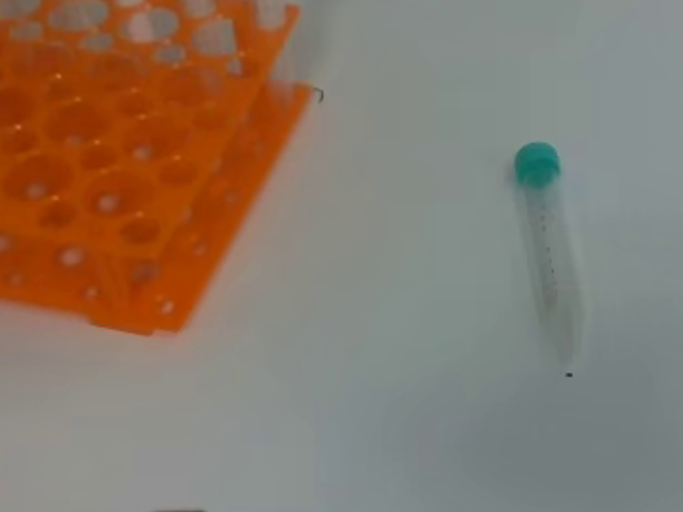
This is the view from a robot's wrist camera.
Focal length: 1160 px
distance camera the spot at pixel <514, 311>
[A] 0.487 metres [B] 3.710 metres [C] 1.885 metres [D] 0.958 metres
[A] 0.487 metres
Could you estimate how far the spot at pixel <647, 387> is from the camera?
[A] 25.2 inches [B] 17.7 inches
[B] 17.7 inches
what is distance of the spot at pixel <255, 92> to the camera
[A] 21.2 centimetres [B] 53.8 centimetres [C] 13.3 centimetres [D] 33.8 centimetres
[B] 53.8 centimetres
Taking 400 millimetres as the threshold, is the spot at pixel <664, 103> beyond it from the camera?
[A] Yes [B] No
[A] Yes
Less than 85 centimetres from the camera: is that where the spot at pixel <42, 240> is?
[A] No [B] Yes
[B] Yes
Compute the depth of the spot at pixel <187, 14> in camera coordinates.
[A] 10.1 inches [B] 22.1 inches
[B] 22.1 inches
